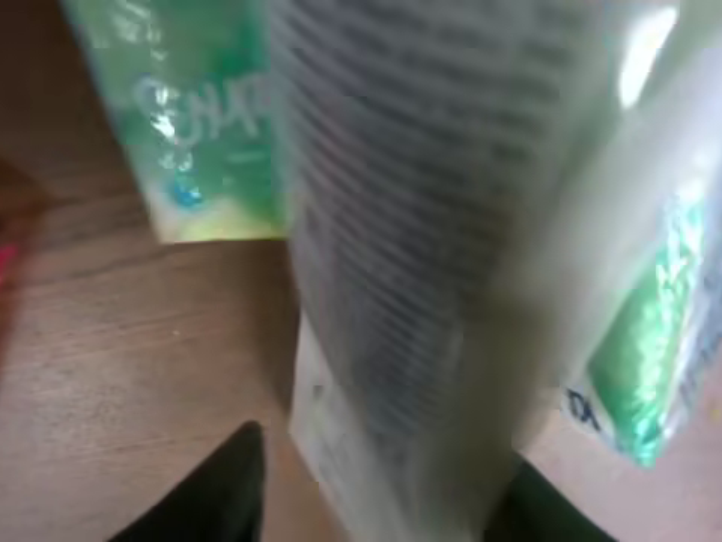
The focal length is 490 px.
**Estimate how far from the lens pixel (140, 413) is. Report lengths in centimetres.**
About 16.4 centimetres.

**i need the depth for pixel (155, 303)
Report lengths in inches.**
About 5.5 inches.

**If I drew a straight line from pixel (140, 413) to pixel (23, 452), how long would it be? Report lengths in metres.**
About 0.052 metres.

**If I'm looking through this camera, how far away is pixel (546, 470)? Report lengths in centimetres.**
About 18.2 centimetres.

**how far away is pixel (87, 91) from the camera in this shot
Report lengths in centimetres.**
About 10.8 centimetres.

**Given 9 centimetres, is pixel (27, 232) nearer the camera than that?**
No.

